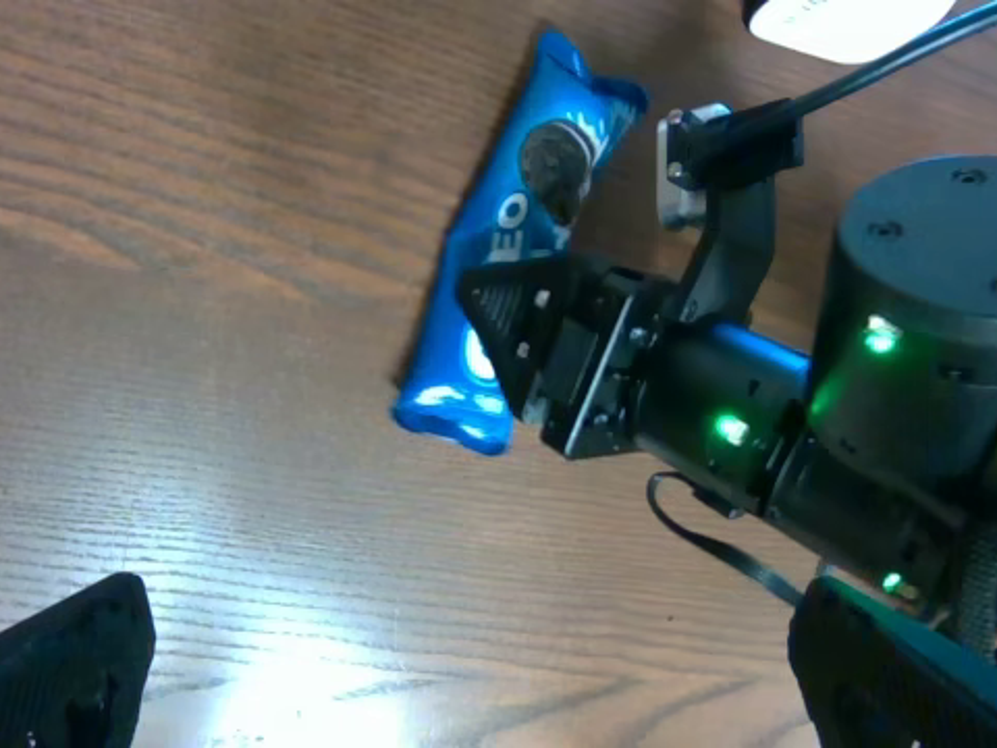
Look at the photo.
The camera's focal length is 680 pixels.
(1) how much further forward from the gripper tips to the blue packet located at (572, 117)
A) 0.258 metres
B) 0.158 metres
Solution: A
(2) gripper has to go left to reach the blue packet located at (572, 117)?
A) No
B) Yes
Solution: A
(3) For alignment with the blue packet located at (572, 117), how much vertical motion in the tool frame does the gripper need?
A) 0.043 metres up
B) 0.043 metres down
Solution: A
